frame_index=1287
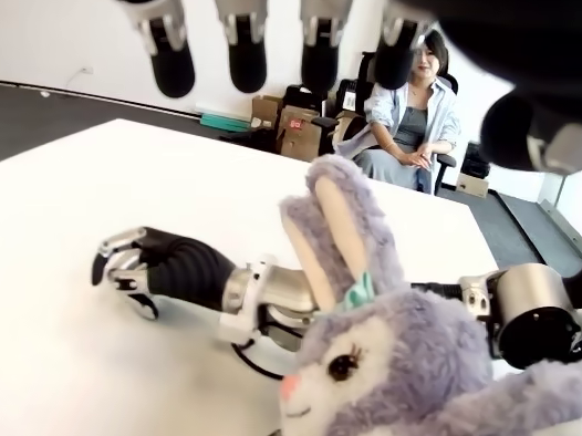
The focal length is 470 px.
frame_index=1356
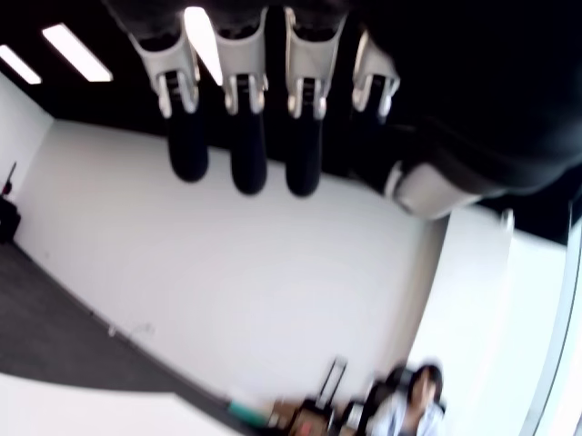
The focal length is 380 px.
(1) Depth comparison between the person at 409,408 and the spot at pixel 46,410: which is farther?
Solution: the person at 409,408
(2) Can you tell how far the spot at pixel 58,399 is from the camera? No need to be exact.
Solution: 49 cm
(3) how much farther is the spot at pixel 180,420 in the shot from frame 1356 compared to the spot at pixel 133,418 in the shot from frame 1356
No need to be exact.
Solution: 12 cm
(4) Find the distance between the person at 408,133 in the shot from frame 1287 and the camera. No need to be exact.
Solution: 183 cm
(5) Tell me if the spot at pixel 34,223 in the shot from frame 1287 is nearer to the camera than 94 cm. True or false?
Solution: true
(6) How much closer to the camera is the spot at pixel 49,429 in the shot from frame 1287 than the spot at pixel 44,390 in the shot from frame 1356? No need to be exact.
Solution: 24 cm
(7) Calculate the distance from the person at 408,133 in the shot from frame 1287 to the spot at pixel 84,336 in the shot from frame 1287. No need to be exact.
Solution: 168 cm
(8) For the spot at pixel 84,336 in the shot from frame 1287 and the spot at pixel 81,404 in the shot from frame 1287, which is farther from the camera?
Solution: the spot at pixel 84,336 in the shot from frame 1287
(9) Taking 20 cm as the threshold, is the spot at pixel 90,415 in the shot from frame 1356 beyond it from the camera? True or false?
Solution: true
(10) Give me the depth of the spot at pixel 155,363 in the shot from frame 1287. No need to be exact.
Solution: 34 cm
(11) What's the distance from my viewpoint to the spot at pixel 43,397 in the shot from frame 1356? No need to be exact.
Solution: 46 cm
